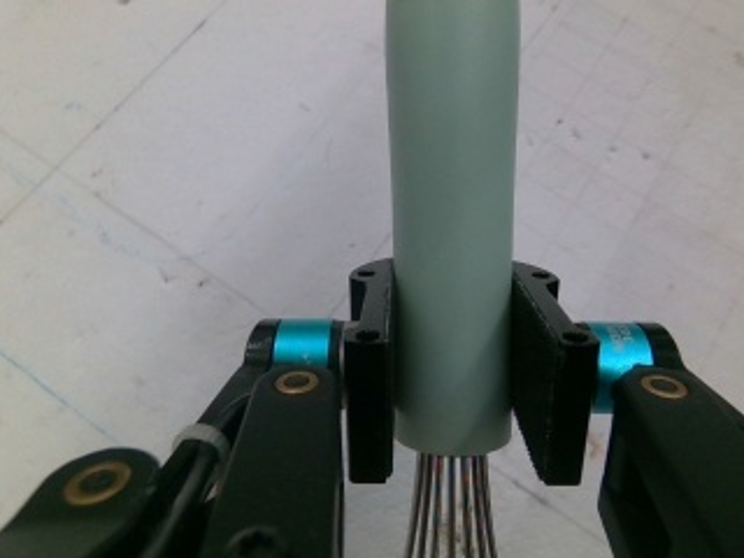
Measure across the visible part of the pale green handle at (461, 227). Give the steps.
Real size ≈ 2.1 cm
Endpoints: (394, 227), (510, 227)
Size in the image = 510 - 394 = 116 px
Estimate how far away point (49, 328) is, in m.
0.18
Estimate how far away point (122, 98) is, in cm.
21.3
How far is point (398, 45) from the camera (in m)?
0.08
